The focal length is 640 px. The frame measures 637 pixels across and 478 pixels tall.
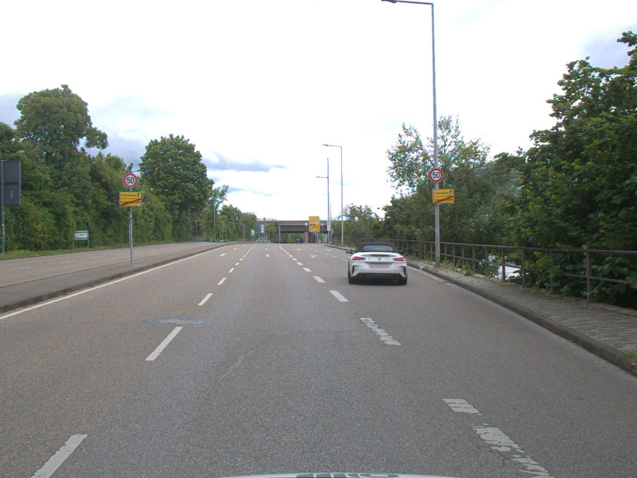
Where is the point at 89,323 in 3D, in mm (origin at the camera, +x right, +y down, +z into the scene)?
(-3820, 1345, 10713)

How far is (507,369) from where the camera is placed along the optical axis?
7.48 metres

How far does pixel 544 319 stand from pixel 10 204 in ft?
108

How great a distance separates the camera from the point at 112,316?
1175cm

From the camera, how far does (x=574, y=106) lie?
14.9m

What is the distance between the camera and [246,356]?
26.5 ft

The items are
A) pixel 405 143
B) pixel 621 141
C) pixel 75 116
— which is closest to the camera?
pixel 621 141

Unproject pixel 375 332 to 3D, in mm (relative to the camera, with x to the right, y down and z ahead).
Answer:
(897, 1413, 10169)

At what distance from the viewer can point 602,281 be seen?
42.3ft

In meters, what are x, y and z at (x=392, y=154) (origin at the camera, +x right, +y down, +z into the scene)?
(4.50, -4.86, 38.88)

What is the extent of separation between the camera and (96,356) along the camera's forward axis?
8.06 metres

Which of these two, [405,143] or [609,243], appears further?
[405,143]

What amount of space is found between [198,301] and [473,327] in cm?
640

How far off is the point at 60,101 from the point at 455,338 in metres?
50.1

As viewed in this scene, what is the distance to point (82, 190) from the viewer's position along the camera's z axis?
5247 centimetres

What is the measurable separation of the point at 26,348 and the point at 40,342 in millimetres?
463

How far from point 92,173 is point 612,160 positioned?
50.7 m

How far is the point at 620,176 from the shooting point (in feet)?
40.5

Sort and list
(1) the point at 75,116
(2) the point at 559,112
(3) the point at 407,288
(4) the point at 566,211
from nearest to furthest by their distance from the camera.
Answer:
(2) the point at 559,112, (4) the point at 566,211, (3) the point at 407,288, (1) the point at 75,116

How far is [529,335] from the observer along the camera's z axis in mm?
10163

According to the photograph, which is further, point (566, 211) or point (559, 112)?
point (566, 211)

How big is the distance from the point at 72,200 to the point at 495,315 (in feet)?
145

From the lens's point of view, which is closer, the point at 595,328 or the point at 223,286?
the point at 595,328
